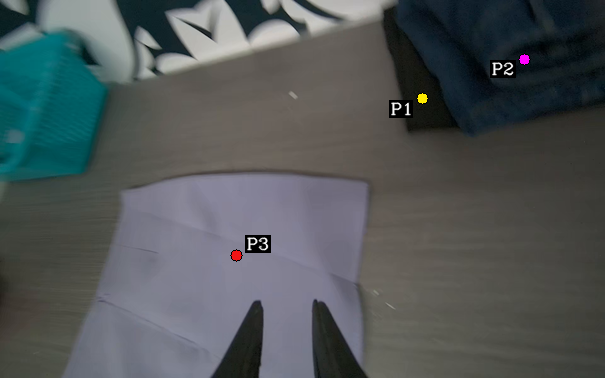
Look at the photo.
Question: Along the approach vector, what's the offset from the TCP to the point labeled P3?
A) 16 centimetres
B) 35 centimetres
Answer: A

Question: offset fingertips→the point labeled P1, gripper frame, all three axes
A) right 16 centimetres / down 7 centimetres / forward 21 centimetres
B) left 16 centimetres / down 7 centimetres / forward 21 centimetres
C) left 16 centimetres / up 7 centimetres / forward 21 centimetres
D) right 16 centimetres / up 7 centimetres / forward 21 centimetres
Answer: D

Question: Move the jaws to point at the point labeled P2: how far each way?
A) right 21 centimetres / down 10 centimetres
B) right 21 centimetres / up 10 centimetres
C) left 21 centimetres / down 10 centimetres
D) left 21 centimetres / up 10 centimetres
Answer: B

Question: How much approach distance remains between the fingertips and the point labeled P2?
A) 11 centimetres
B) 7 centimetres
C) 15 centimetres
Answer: C

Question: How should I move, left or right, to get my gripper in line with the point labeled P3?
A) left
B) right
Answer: A

